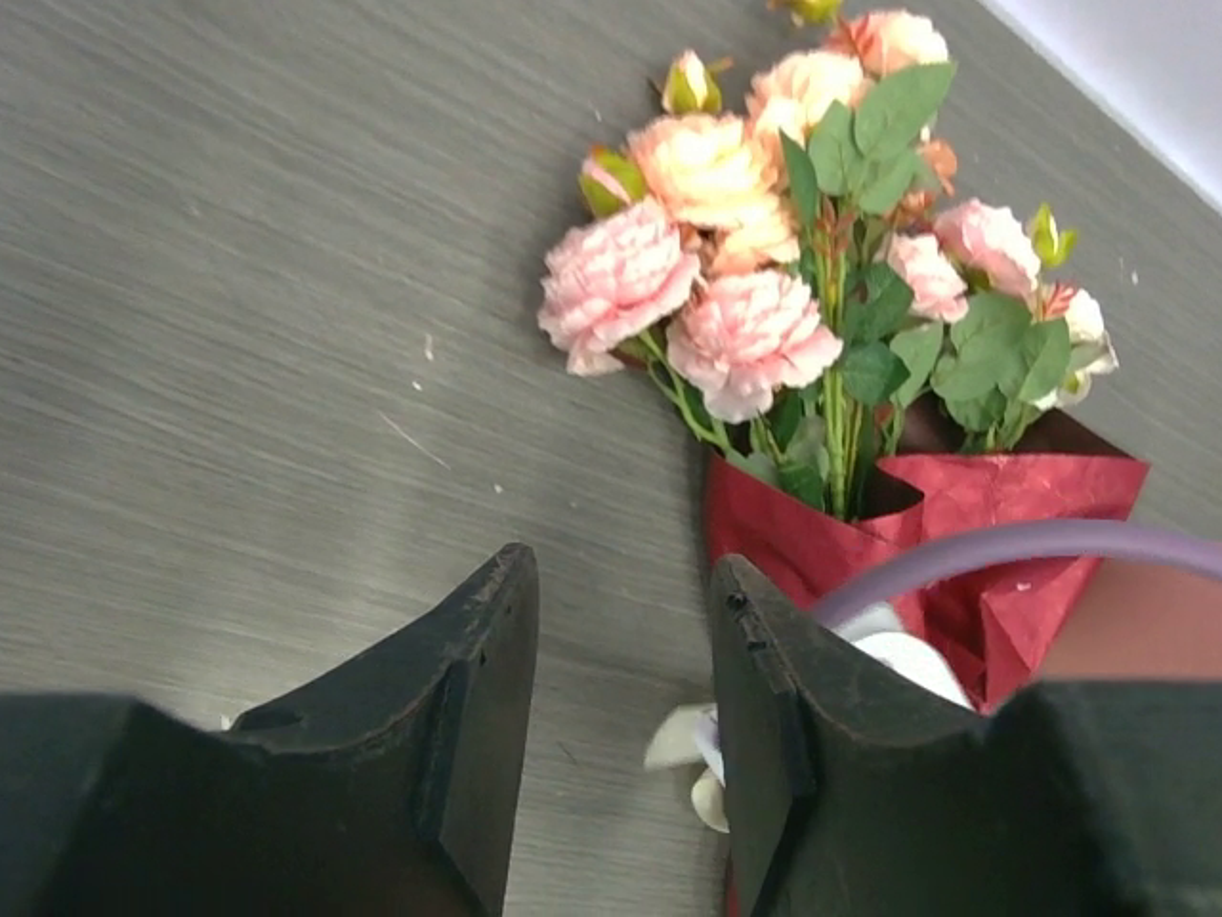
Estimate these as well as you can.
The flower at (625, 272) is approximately 6.9 cm in width.
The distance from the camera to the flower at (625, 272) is 32.8 cm.
